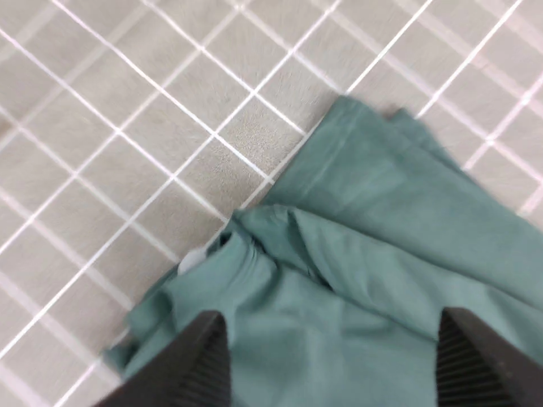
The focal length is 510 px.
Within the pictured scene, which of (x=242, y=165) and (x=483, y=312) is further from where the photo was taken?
(x=242, y=165)

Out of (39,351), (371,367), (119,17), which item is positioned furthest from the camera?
(119,17)

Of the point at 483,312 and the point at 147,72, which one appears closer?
the point at 483,312

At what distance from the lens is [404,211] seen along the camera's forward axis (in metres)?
0.32

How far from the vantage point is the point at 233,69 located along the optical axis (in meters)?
0.35

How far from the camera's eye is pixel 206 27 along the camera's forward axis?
0.35 m

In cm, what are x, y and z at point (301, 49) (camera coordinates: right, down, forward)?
(2.0, -10.4, 34.7)

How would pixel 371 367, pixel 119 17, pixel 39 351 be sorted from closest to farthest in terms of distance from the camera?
pixel 371 367
pixel 39 351
pixel 119 17

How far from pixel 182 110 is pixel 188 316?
0.14 meters

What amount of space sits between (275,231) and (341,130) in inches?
3.30

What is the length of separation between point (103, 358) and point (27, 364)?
0.04 meters

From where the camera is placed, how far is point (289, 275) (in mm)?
295

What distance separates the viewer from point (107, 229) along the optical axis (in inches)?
13.10

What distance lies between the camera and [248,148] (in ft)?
1.11

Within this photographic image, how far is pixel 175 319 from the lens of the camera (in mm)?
292

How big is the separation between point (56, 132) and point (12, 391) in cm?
16.1

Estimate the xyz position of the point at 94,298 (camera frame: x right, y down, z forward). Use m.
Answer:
(-0.108, 0.059, 0.326)

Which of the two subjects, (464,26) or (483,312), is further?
(464,26)

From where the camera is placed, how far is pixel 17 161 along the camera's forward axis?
343 millimetres

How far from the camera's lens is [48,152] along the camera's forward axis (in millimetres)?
344

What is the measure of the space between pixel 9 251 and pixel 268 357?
0.583 ft

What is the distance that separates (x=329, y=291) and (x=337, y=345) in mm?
31

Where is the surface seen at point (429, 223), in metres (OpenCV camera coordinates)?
(0.099, 0.012, 0.315)
